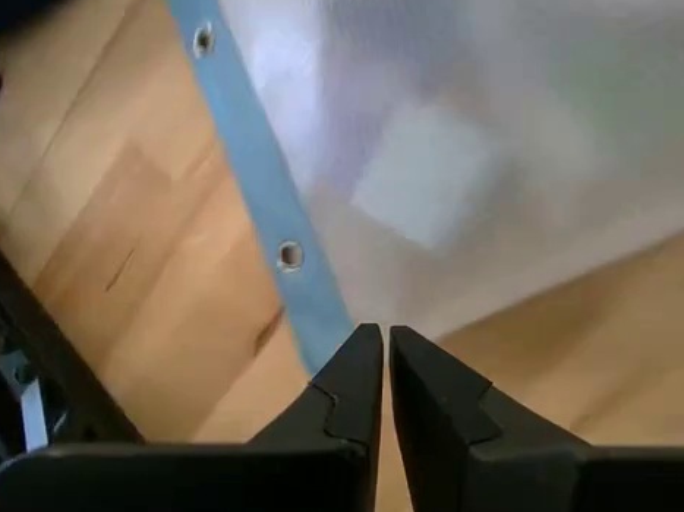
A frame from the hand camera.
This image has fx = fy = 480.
In the comparison between the point at (523,158) and the point at (217,69), the closer to the camera is the point at (523,158).
In this image, the depth of the point at (342,240) is roughly 0.200 m.
The estimated depth of the point at (448,177) from the camera is 0.184 m.
The point at (445,163) appears at a camera distance of 0.185 m.
From the look of it, the point at (163,414) is 0.231 m from the camera.
The z-distance from the camera to the point at (343,370) is 0.077 m.
The vector from the point at (523,158) to the point at (448,177) has a length of 0.028 m.
The vector from the point at (163,414) to the point at (342,240) has a length of 0.126 m.
